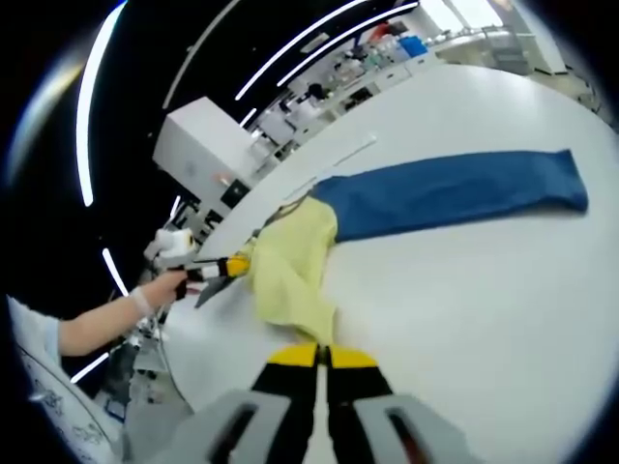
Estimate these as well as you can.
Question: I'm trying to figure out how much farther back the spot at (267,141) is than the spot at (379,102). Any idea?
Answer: Around 1861 millimetres.

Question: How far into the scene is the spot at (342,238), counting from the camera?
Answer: Around 250 millimetres.

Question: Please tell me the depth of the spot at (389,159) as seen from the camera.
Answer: Around 285 millimetres.

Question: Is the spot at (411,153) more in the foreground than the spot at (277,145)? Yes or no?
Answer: Yes.

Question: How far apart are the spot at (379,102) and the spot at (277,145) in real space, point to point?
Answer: Around 2139 millimetres.

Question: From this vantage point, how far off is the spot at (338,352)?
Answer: Around 97 millimetres.

